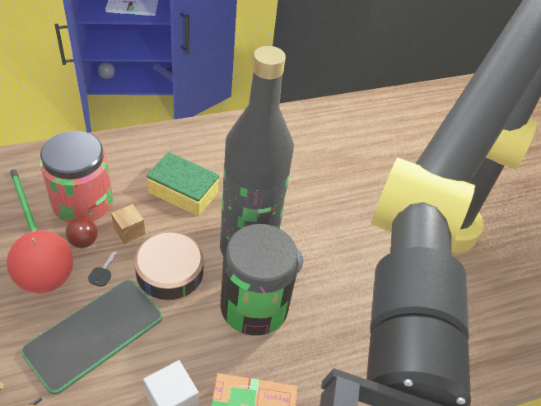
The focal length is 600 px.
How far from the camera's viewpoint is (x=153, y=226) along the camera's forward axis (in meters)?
0.81

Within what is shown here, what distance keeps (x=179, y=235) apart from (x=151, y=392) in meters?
0.21

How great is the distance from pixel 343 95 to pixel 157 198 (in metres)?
0.39

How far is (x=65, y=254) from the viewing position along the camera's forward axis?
0.70 meters

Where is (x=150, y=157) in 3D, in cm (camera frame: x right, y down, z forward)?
(-18.0, -6.8, 89.1)

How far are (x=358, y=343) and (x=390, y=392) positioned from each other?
0.36 meters

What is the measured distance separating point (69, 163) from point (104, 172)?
0.05 metres

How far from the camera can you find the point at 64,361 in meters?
0.66

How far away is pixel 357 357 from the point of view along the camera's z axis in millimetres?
707

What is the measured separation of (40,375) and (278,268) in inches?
11.27

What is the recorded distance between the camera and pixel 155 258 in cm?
72.9

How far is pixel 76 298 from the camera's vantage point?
721mm

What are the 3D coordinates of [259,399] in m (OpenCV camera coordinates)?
(-0.011, 0.208, 0.633)

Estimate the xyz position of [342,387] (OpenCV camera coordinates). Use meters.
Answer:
(0.042, 0.108, 0.352)

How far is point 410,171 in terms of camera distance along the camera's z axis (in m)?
0.48

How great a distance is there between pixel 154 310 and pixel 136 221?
123 millimetres

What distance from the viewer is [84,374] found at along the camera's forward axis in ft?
2.14

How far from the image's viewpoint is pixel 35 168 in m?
0.85
